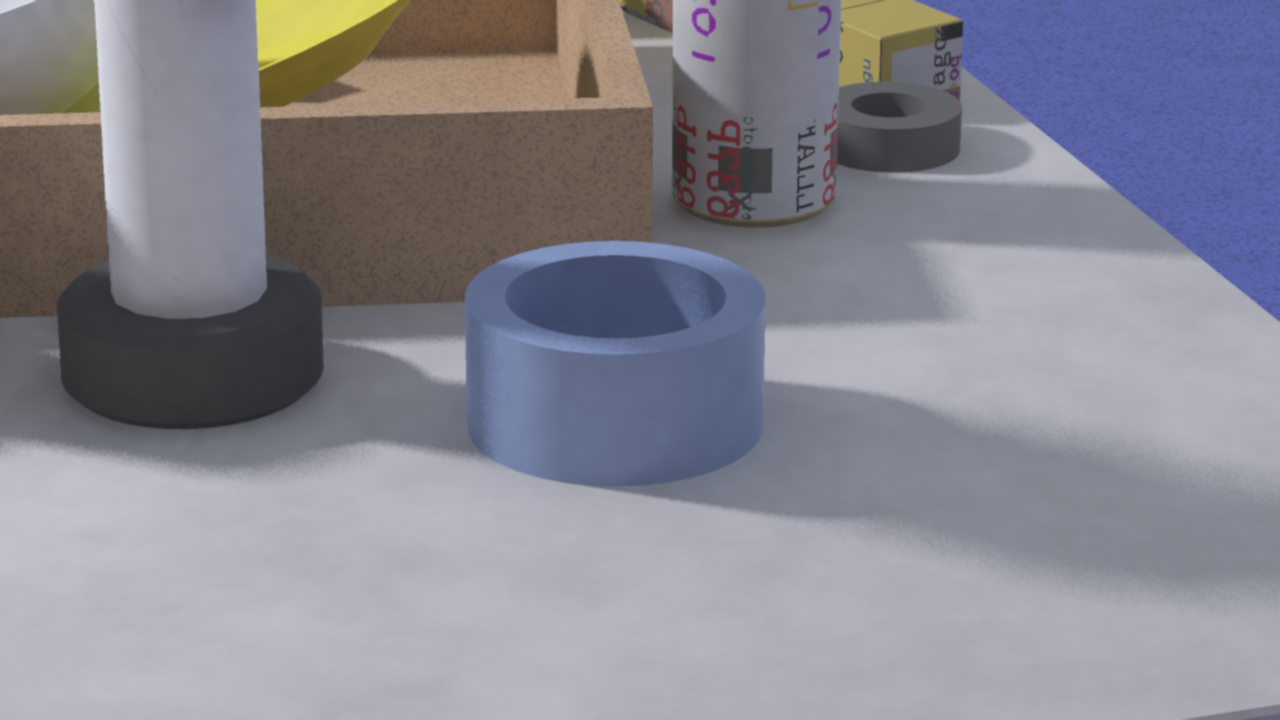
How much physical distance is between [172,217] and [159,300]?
3.2cm

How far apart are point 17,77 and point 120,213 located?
0.447ft

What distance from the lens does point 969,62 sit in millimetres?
4239

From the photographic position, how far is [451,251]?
4.505ft

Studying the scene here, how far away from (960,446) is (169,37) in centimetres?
30.2

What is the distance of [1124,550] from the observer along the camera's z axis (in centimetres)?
118.9

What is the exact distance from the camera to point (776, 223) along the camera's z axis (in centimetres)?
145.2

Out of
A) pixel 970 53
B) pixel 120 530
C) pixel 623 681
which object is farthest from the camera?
pixel 970 53

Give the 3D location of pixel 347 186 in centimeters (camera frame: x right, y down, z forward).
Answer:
(-10.8, -6.4, 135.9)

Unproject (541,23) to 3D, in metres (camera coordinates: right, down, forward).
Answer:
(-0.044, -0.150, 1.644)

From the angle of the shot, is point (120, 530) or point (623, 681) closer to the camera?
point (623, 681)

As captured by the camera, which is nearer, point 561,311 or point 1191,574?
point 1191,574

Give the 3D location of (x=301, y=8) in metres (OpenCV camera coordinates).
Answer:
(-0.141, -0.146, 1.534)

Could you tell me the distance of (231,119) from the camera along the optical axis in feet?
4.114

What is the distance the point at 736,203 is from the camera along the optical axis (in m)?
1.447

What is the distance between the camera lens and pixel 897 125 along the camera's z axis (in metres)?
1.510

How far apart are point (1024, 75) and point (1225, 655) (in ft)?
10.214

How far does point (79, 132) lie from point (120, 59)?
0.339ft

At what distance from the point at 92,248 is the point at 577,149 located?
0.183m

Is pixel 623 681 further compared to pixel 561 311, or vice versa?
pixel 561 311

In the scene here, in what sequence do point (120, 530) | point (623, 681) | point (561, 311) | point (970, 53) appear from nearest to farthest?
point (623, 681) → point (120, 530) → point (561, 311) → point (970, 53)

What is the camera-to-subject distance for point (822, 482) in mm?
1236

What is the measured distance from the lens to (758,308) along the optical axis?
125.0cm
